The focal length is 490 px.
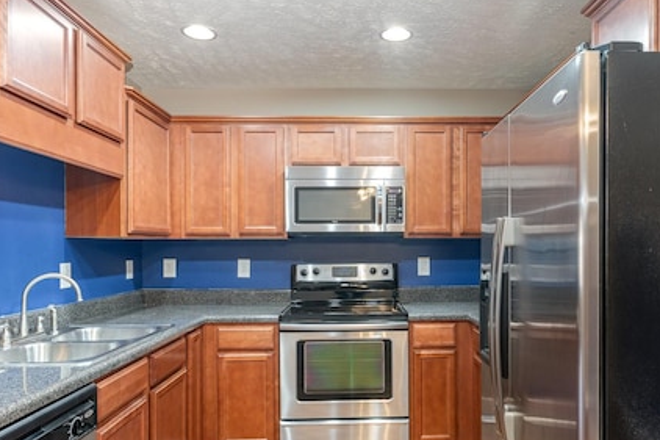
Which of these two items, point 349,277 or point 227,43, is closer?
point 227,43

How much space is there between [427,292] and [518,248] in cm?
209

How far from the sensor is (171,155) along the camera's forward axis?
3.40 metres

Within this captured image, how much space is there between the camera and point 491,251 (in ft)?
5.90

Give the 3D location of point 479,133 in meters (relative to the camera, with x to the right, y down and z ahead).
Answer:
(1.03, -0.58, 3.33)

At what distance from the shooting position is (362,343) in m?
2.93

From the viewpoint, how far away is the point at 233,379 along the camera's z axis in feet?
9.80

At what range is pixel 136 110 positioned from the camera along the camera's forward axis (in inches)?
115

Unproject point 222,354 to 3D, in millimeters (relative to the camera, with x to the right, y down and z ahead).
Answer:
(-650, 832, 3003)

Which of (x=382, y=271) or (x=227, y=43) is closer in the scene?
(x=227, y=43)

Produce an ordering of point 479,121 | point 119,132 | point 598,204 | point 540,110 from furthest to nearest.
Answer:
point 479,121
point 119,132
point 540,110
point 598,204

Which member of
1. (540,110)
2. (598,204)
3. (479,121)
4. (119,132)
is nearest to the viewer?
(598,204)

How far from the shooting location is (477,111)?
142 inches

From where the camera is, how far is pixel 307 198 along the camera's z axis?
130 inches

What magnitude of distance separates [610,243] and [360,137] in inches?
94.3

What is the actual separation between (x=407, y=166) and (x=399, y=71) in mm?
613

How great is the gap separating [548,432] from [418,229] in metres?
2.12

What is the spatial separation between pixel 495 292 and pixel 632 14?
1.15m

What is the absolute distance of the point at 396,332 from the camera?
2.93 m

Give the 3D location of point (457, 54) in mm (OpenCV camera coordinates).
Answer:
(756, -965, 2905)

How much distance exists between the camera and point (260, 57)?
10.0 ft

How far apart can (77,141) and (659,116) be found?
2205mm

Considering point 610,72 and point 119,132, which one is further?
point 119,132
